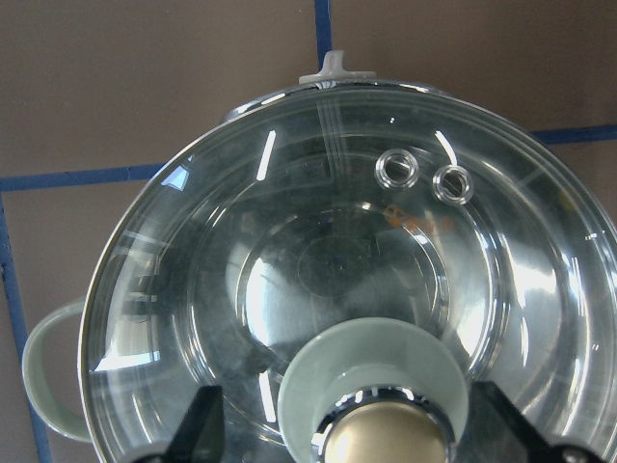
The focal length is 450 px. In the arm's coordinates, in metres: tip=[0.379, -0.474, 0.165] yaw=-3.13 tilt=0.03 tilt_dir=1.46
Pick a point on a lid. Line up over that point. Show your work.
Lid: pixel (290, 264)
Going straight down, the gripper lands at: (344, 396)
Offset right in the image ≈ -0.025 m
Offset up in the image ≈ 0.025 m
Image right, in the arm's axes = (cos(yaw), sin(yaw)) = (cos(-3.13), sin(-3.13)) = (-1.000, -0.012)
Image up, in the arm's axes = (-sin(yaw), cos(yaw)) = (0.012, -1.000)
Move = offset right * image right + offset up * image up = -0.025 * (-1.000, -0.012) + 0.025 * (0.012, -1.000) = (0.025, -0.025) m
Target = tip + move = (0.379, -0.474) + (0.025, -0.025) = (0.404, -0.499) m
Distance to move = sqrt(0.025^2 + (-0.025)^2) = 0.035 m
Lined up to begin with (within 0.02 m)? 0.035 >= 0.02, so no
